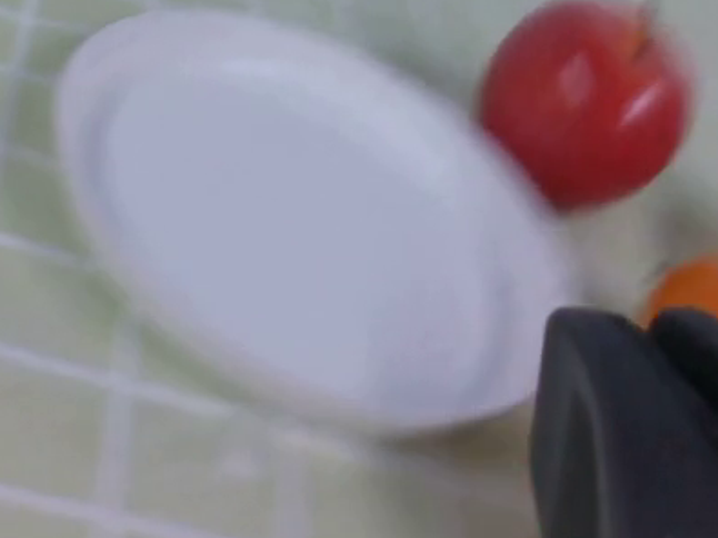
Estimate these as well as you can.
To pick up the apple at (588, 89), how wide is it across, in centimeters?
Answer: Looks like 7.8 centimeters.
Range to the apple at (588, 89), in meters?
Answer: I'd say 0.419 meters.
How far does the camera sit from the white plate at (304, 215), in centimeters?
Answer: About 37.7 centimeters.
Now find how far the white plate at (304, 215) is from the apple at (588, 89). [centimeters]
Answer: That's roughly 12.6 centimeters.
